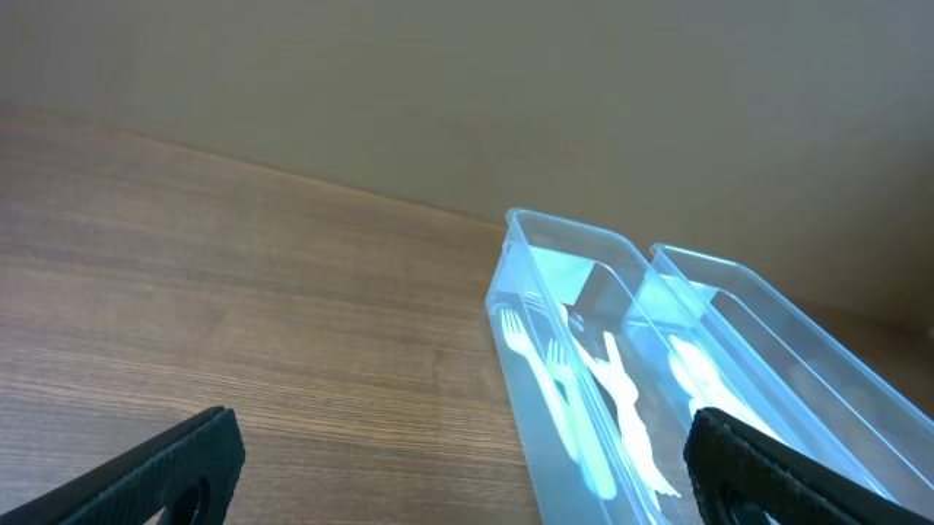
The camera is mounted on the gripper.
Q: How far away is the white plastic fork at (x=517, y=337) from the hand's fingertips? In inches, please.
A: The white plastic fork at (x=517, y=337) is 11.3 inches away.
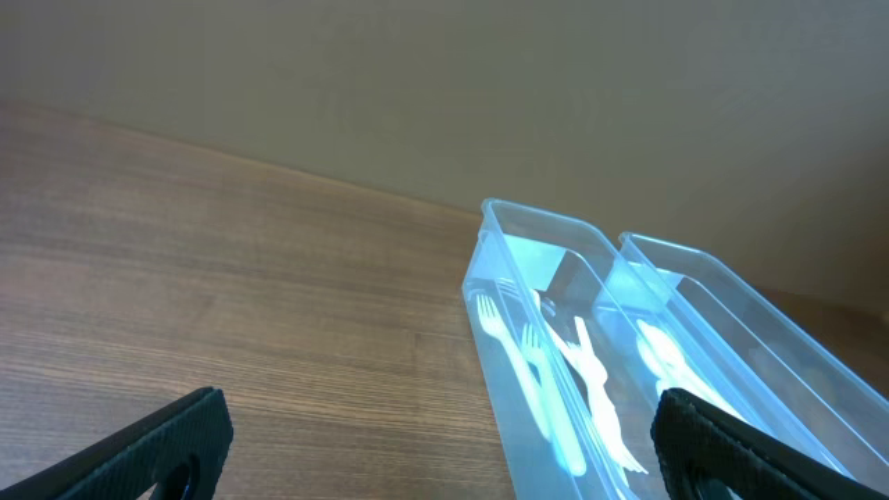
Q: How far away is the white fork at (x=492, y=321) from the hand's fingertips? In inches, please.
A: The white fork at (x=492, y=321) is 11.2 inches away.
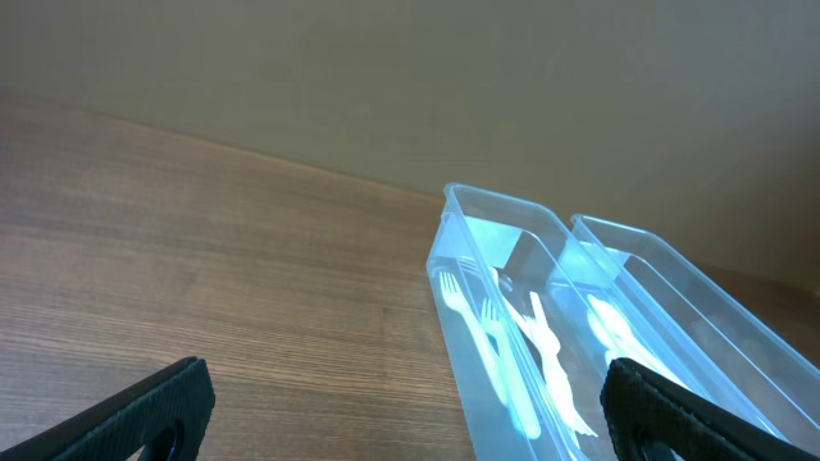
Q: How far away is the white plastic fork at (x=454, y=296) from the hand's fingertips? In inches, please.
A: The white plastic fork at (x=454, y=296) is 11.6 inches away.
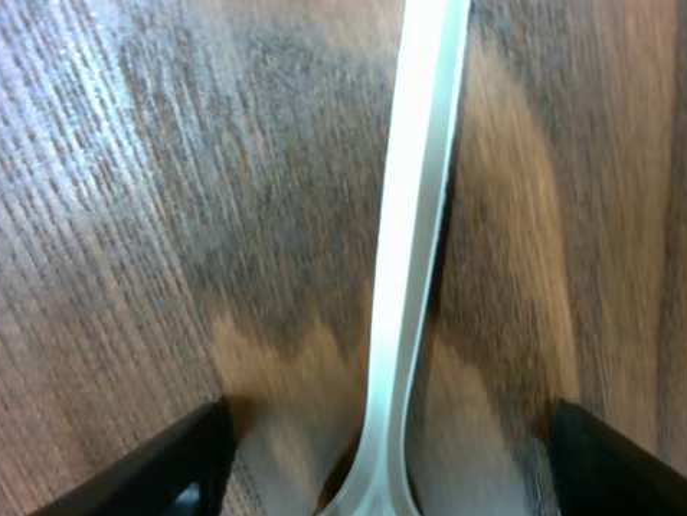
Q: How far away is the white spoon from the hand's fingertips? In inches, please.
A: The white spoon is 0.7 inches away.
